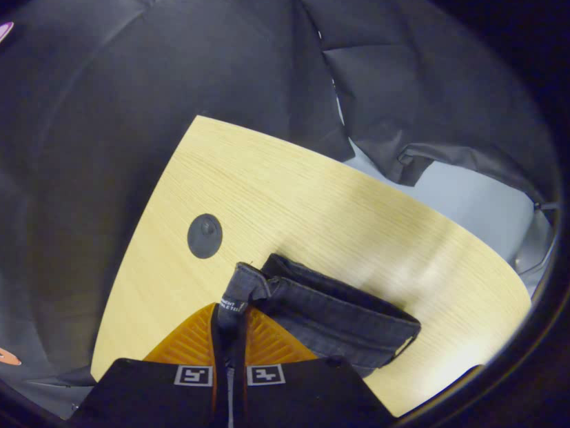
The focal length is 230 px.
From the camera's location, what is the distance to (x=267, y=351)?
0.083 meters

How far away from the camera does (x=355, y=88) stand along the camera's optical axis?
1.813ft

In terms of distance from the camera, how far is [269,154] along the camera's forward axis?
0.245 metres

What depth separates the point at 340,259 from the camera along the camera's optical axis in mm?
188

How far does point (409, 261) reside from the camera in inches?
6.37

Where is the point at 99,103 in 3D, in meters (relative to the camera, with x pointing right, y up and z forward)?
(-0.230, 0.172, 0.178)

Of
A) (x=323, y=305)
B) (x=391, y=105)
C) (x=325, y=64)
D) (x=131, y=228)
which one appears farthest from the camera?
(x=391, y=105)

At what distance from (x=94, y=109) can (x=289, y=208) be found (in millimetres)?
290

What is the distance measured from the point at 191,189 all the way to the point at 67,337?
1.921 feet

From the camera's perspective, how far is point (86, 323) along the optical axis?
0.315 meters

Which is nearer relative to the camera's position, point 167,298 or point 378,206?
point 378,206

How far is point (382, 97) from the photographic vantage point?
1.842 feet

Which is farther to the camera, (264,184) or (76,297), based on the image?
(76,297)

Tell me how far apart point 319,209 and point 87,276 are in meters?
0.435

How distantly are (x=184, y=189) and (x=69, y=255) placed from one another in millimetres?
253

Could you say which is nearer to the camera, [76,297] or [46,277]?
[46,277]

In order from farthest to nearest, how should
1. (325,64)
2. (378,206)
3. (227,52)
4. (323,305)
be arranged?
(325,64)
(227,52)
(378,206)
(323,305)

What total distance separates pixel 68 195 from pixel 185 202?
0.185 metres

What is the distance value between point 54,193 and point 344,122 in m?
0.876

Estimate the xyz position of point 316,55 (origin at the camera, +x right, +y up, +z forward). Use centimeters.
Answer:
(11.3, 43.4, 41.1)

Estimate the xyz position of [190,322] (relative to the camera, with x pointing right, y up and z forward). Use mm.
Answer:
(-48, -69, 101)

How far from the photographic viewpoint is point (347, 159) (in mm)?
976

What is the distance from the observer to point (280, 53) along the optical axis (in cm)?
32.9
